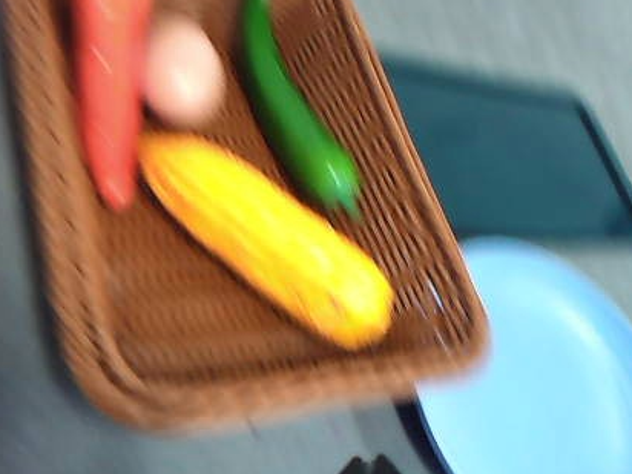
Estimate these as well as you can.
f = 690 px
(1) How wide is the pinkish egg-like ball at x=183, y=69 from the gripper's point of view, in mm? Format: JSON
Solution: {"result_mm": 39}
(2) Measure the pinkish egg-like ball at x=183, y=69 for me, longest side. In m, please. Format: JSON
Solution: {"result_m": 0.056}
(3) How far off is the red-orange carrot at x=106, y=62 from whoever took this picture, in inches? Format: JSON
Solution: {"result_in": 13.1}
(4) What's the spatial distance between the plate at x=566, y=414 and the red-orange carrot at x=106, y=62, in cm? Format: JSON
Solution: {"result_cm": 33.0}
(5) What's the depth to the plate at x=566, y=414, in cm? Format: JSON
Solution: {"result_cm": 44.3}
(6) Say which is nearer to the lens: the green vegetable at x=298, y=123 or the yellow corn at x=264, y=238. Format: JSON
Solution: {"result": "yellow corn"}
